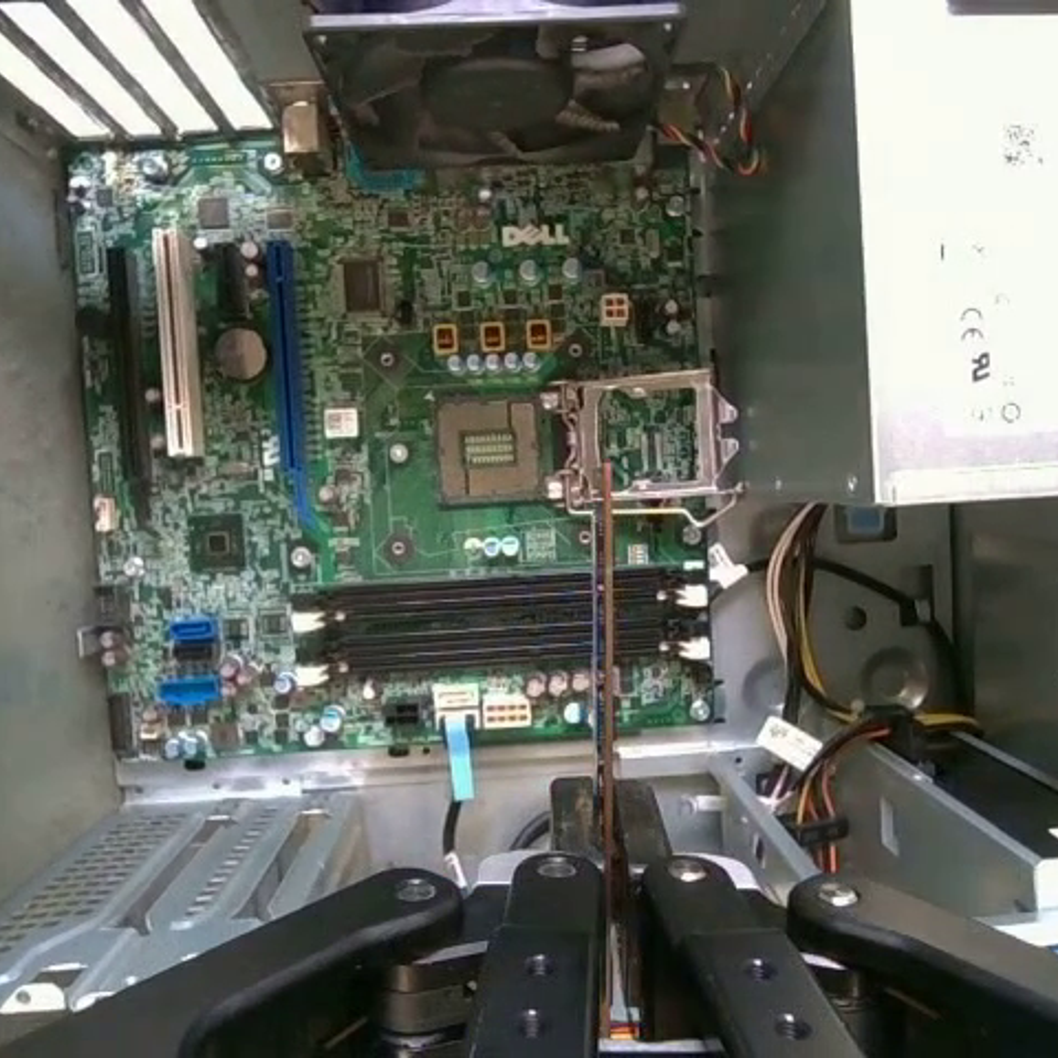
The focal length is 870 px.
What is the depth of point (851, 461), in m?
0.225
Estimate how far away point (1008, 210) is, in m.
0.210
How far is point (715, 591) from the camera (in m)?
0.354
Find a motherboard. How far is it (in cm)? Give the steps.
Position in the image: (366, 384)
Edges: (94, 456), (724, 438)
Apparent span = sqrt((724 - 94)^2 + (456 - 438)^2) = 630 px
True span: about 24.6 cm
Distance = focal length * true span / apparent span = 870 * 24.6 / 630 = 34.0 cm
